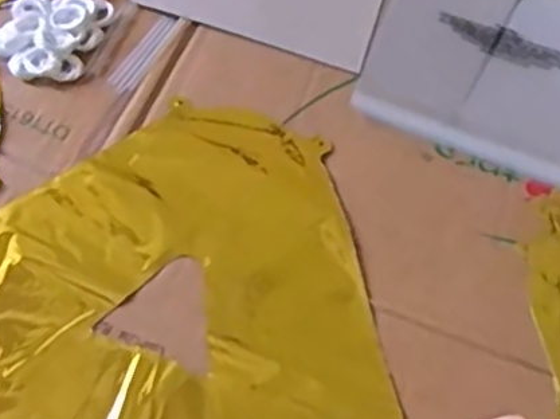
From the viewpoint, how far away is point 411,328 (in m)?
0.527

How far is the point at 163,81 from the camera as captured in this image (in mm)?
595

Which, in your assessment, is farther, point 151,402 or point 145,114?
point 145,114

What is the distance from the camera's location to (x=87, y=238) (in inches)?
20.85

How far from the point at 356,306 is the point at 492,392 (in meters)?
0.091

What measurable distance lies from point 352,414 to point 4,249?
0.237 m

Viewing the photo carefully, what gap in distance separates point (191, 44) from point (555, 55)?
0.967 ft

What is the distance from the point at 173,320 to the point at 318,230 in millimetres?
113

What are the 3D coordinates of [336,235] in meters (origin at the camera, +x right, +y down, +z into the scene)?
(0.036, 0.016, 0.547)

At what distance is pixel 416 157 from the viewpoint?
596mm

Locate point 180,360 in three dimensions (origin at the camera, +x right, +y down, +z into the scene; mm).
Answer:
(-61, 89, 496)

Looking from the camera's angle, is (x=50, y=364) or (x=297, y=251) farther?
(x=297, y=251)

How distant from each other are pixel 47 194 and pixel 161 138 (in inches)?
3.52

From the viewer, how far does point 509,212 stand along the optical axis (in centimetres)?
58.3

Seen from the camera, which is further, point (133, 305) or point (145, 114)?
point (145, 114)

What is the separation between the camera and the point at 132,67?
0.601 m

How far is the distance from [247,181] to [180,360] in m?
0.130

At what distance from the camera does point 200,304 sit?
512mm

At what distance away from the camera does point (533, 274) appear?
55.8 cm

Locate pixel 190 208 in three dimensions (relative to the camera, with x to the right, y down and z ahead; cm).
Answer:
(-6.1, -0.1, 54.5)

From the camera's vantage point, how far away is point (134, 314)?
50.6 cm
